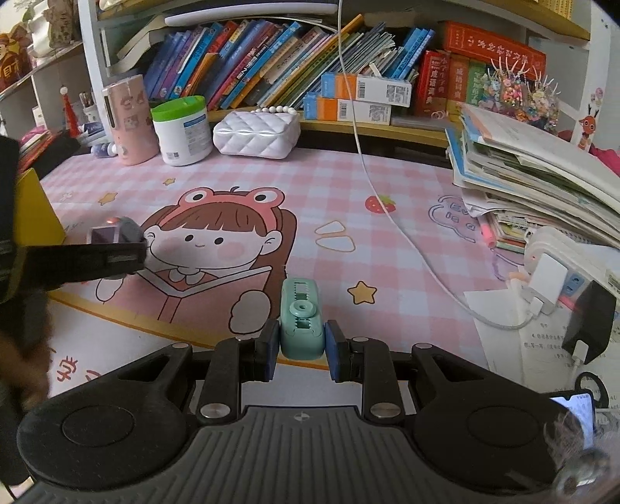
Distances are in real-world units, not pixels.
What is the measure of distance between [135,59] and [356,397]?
2.200ft

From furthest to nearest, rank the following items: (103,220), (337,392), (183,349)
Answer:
(103,220), (337,392), (183,349)

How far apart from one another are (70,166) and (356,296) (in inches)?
27.78

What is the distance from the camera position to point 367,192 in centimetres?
35.8

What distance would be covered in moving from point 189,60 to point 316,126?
0.308 meters

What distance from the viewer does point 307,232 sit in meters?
0.305

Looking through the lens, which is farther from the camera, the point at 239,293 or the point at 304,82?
the point at 304,82

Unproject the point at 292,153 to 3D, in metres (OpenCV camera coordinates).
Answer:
(-0.013, -0.166, 0.439)

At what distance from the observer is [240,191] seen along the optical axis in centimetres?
36.5

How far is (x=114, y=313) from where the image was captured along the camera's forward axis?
0.231m

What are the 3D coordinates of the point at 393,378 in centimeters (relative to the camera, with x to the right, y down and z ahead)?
(2.5, 3.2, 7.0)

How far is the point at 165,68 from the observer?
0.469m

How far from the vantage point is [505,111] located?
13.70 inches

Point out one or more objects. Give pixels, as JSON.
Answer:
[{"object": "power strip", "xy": [564, 259]}, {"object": "white cable", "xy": [386, 211]}]

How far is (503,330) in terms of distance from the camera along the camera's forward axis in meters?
0.205

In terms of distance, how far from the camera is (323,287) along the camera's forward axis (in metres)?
0.252

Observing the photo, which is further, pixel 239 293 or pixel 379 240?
pixel 379 240

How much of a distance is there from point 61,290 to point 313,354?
0.307m
